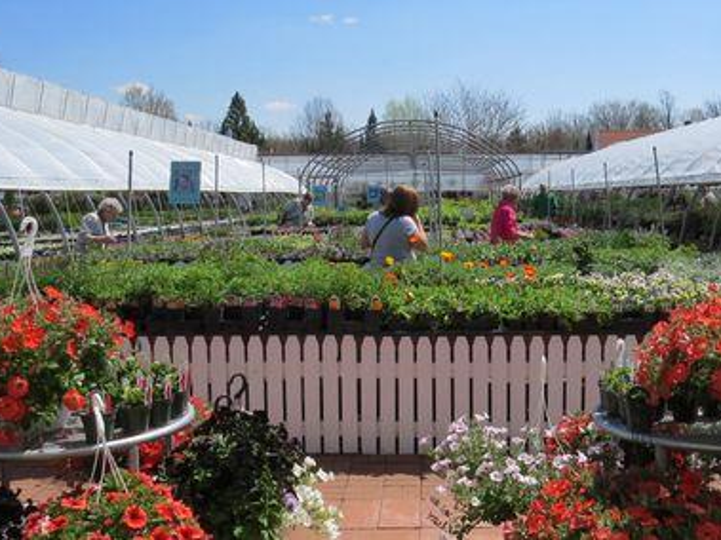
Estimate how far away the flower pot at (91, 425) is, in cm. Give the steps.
Opposite edges: (82, 428), (114, 428)
Actual size ≈ 10.8 cm
Apparent size = 114 - 82 = 32 px
Focal length ≈ 900 px
Distance from the camera = focal length × actual size / apparent size = 900 × 10.8 / 32 = 303.8 cm
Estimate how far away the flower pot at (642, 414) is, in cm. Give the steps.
Opposite edges: (621, 411), (662, 411)
Actual size ≈ 14.4 cm
Apparent size = 662 - 621 = 41 px
Distance from the camera = focal length × actual size / apparent size = 900 × 14.4 / 41 = 316.1 cm
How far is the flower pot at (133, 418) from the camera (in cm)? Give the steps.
Opposite edges: (117, 419), (149, 419)
Actual size ≈ 11.2 cm
Apparent size = 149 - 117 = 32 px
Distance from the camera = focal length × actual size / apparent size = 900 × 11.2 / 32 = 315.0 cm
